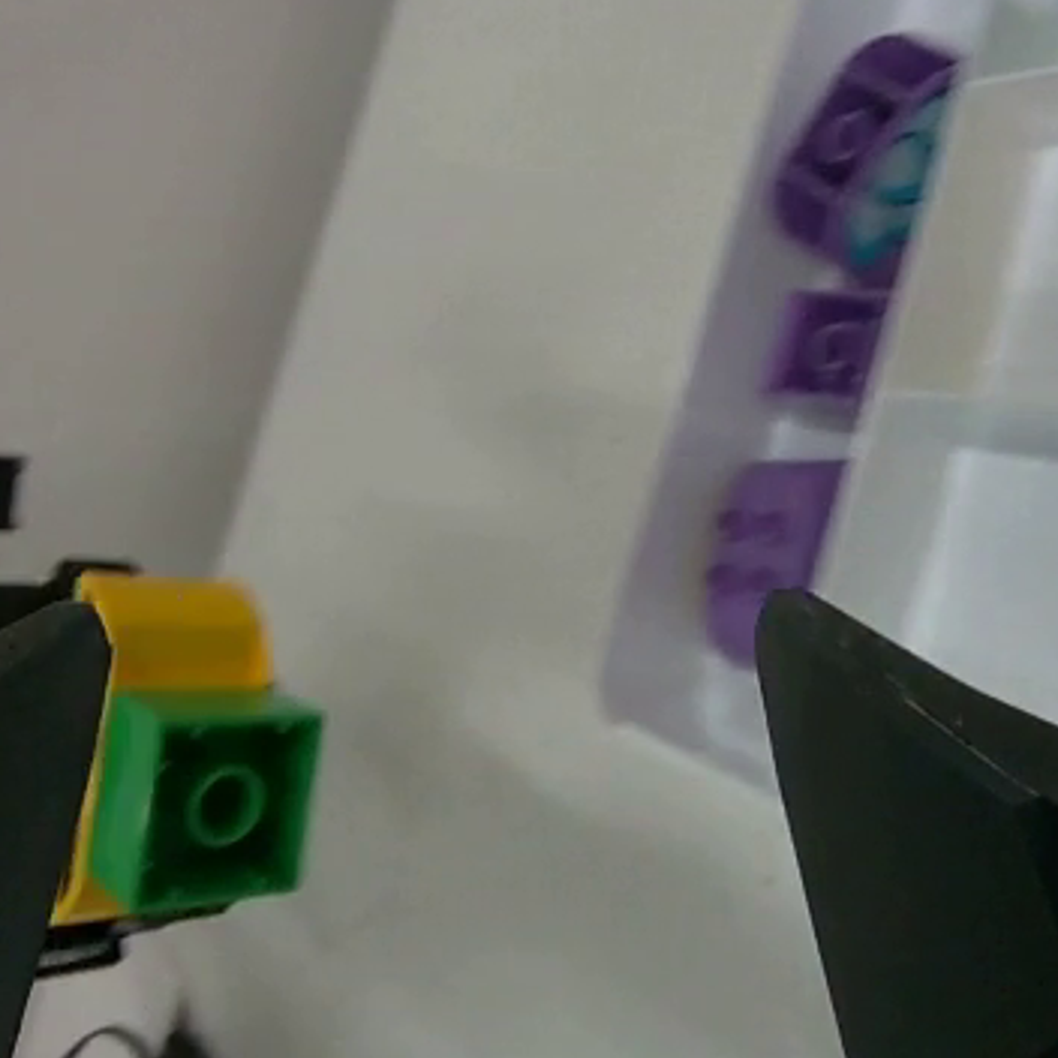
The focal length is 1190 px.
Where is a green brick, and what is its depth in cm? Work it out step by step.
Pixel: (202, 810)
Edges: (200, 905), (210, 695)
Size in the image = sqrt((210 - 200)**2 + (905 - 695)**2) = 210 px
Actual size ~ 3.4 cm
Distance from the camera = focal length * actual size / size in the image = 1190 * 3.4 / 210 = 19.3 cm
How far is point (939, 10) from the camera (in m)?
0.35
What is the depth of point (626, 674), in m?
0.34
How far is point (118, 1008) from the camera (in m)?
0.66
